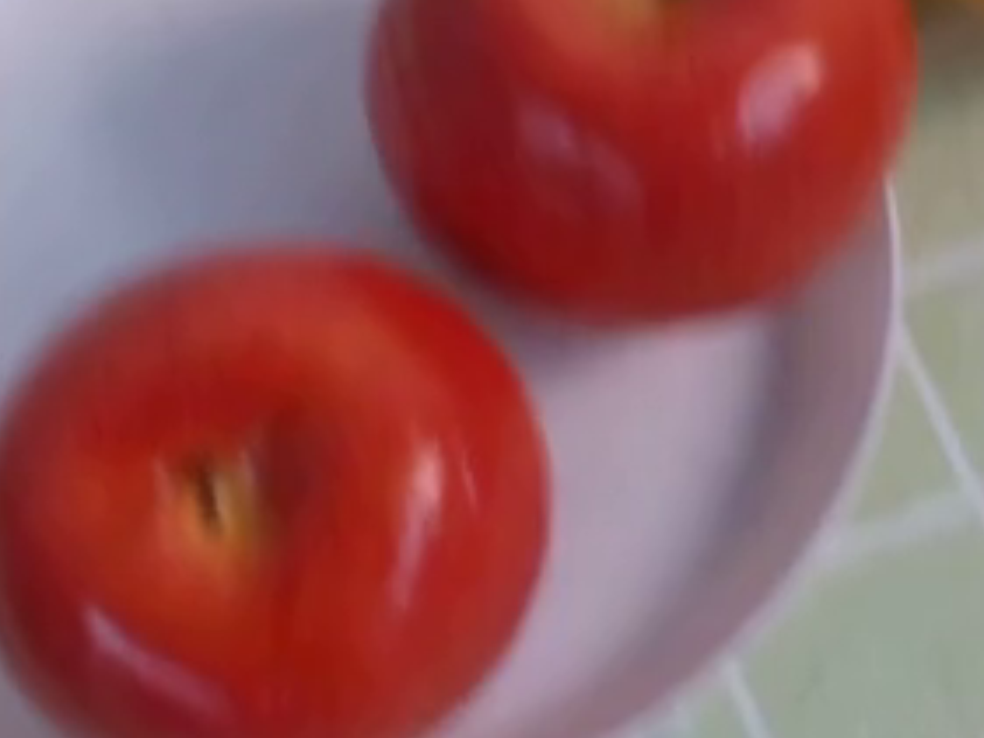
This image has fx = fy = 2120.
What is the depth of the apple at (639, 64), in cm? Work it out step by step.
Physical size ≈ 7.8 cm
Edge pixels: (369, 64), (915, 64)
Size in the image = 915 - 369 = 546 px
Depth = focal length · physical size / size in the image = 2120 · 7.8 / 546 = 30.3 cm
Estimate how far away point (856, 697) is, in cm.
33.4
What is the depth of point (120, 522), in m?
0.270
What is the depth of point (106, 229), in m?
0.359
